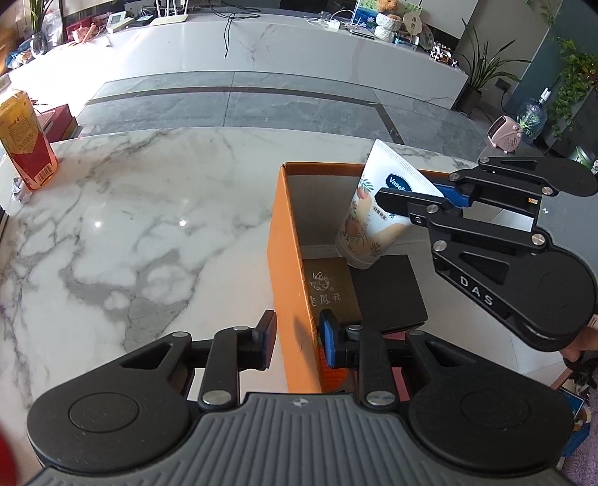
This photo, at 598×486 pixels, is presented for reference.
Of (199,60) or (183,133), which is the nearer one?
(183,133)

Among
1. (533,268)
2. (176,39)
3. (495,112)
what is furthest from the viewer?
(495,112)

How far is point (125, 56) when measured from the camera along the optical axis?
1.030m

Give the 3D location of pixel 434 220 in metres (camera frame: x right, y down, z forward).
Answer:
(0.066, -0.015, 0.126)

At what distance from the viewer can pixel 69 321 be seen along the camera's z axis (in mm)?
206

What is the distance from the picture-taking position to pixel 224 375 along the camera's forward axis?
69 mm

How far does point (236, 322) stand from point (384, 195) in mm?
165

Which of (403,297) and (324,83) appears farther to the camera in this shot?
(324,83)

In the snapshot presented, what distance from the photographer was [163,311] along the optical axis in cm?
23.4

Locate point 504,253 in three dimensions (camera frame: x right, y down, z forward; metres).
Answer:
(0.089, 0.001, 0.098)

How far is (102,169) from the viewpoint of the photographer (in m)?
0.304

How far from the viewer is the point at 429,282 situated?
0.297 meters

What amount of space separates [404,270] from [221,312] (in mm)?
178

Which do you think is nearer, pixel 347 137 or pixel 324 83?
pixel 347 137

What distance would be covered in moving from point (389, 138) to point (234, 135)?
39.19 inches

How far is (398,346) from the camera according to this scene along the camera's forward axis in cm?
9.0

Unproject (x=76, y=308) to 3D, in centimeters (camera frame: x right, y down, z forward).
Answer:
(-22.8, 5.9, 21.4)

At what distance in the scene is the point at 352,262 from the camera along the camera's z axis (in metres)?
0.243

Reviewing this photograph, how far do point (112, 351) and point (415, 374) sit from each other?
9.90 inches

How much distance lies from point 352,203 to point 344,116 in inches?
45.02

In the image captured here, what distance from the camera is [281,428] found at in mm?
51

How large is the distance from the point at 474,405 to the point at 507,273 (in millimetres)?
62

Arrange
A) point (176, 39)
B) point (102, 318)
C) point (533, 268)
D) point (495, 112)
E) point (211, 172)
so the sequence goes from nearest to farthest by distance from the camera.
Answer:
point (533, 268)
point (102, 318)
point (211, 172)
point (176, 39)
point (495, 112)
